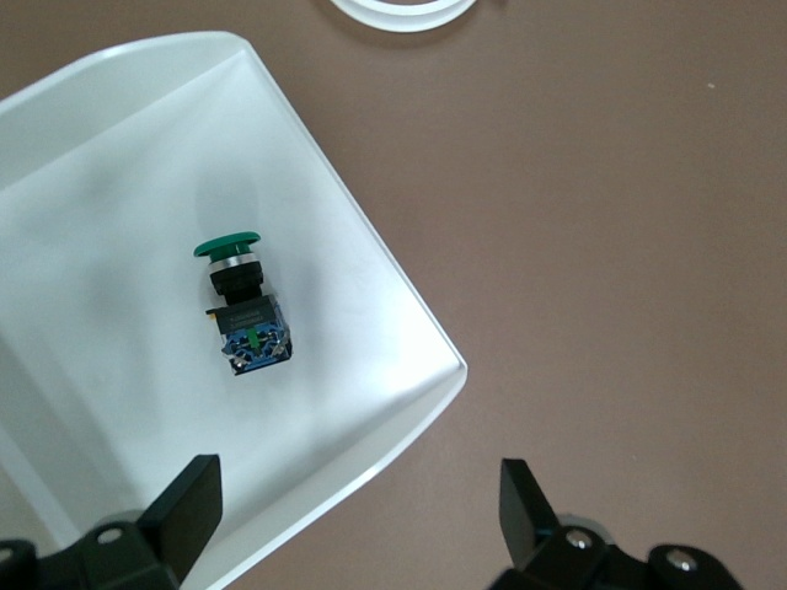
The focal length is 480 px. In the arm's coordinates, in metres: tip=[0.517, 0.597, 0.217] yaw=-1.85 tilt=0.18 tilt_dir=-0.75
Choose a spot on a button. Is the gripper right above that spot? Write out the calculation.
Button: pixel (241, 306)
Spot straight below the gripper: (359, 395)
Offset right in the picture ≈ -0.069 m
Offset up in the picture ≈ 0.060 m
Picture right, in the arm's axes = (cos(yaw), sin(yaw)) = (cos(-1.85), sin(-1.85)) = (-0.276, -0.961)
Picture up, in the arm's axes = (-sin(yaw), cos(yaw)) = (0.961, -0.276)
Move = offset right × picture right + offset up × picture up = -0.069 × (-0.276, -0.961) + 0.060 × (0.961, -0.276) = (0.077, 0.050) m
New position = tip + move = (0.517, 0.597) + (0.077, 0.050) = (0.594, 0.647) m
Length of the move = √(0.077² + 0.050²) = 0.092 m
Lined up (within 0.02 m)? 0.092 ≥ 0.02, so no
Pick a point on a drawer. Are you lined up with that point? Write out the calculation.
Drawer: pixel (122, 184)
Spot straight below the gripper: (359, 395)
Offset right in the picture ≈ -0.158 m
Offset up in the picture ≈ 0.144 m
Picture right, in the arm's axes = (cos(yaw), sin(yaw)) = (cos(-1.85), sin(-1.85)) = (-0.276, -0.961)
Picture up, in the arm's axes = (-sin(yaw), cos(yaw)) = (0.961, -0.276)
Move = offset right × picture right + offset up × picture up = -0.158 × (-0.276, -0.961) + 0.144 × (0.961, -0.276) = (0.182, 0.112) m
New position = tip + move = (0.517, 0.597) + (0.182, 0.112) = (0.699, 0.709) m
Length of the move = √(0.182² + 0.112²) = 0.214 m
Lined up (within 0.02 m)? 0.214 ≥ 0.02, so no
